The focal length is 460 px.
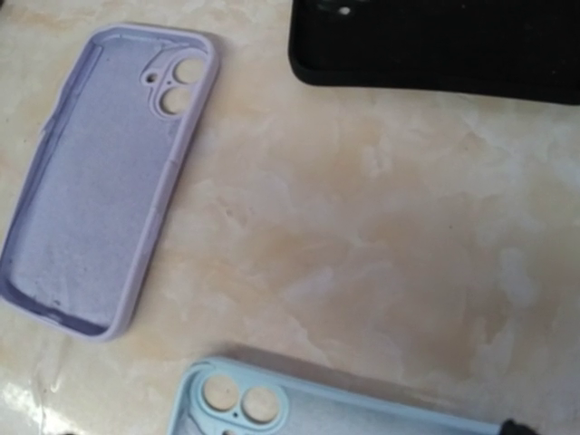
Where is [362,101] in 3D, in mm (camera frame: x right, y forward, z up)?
(36, 209, 54)

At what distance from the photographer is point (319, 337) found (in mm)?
188

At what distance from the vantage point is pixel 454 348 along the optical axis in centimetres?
18.1

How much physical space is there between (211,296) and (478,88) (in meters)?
0.153

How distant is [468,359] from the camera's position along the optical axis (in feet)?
0.588

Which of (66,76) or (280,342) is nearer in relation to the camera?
(280,342)

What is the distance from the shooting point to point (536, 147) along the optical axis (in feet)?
0.640

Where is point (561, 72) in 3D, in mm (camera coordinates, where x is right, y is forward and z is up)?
(131, 194, 69)

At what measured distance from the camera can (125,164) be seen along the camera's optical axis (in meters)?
0.211

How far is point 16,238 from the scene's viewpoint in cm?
20.9

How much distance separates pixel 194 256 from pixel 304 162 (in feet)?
0.211

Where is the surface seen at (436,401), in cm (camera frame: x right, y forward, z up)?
(6.2, 17.7, -7.5)

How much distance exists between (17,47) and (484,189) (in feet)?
0.872

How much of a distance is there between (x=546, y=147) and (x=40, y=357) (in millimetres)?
257

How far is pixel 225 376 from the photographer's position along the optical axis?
0.187 metres

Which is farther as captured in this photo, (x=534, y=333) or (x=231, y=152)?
(x=231, y=152)

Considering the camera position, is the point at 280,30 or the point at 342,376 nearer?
the point at 342,376

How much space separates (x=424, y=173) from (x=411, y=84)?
0.042m

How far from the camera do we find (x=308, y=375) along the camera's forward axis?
185mm

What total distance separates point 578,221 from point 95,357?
226mm

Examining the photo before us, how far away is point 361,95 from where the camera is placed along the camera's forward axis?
209mm
